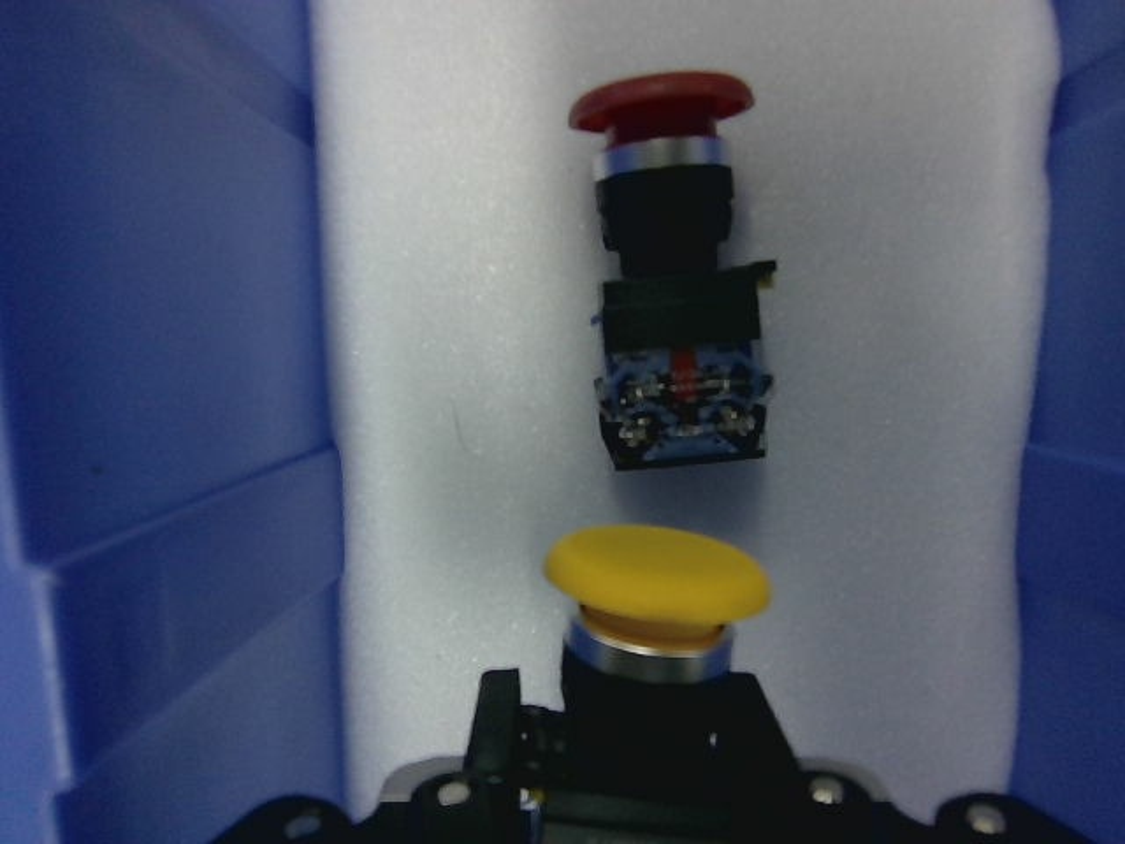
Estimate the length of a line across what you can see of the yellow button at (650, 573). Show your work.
Actual size ≈ 4.1 cm
Edges: (547, 557), (769, 593)
Apparent size = √((769 - 547)² + (593 - 557)²) = 225 px
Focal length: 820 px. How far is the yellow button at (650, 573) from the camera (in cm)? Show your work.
Depth = focal length × actual size / apparent size = 820 × 4.1 / 225 = 14.9 cm
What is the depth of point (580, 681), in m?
0.140
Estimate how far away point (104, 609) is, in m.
0.113
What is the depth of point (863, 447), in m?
0.199
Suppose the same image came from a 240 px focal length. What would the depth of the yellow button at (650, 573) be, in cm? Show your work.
Depth = focal length × actual size / apparent size = 240 × 4.1 / 225 = 4.4 cm
